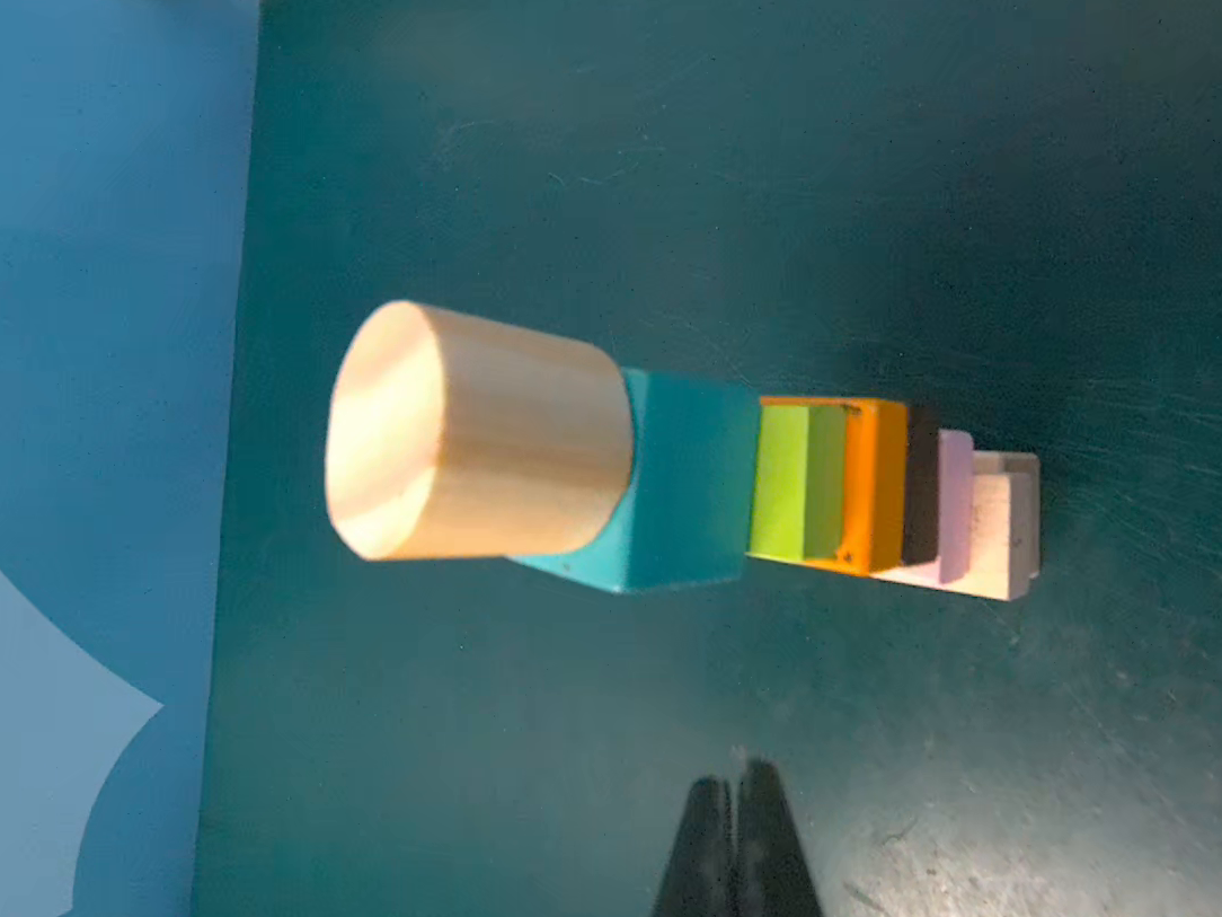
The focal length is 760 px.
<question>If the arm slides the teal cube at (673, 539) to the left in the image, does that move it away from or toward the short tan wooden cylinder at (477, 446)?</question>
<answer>Toward</answer>
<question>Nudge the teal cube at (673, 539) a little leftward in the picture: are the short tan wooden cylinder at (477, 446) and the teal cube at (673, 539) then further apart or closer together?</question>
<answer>Closer together</answer>
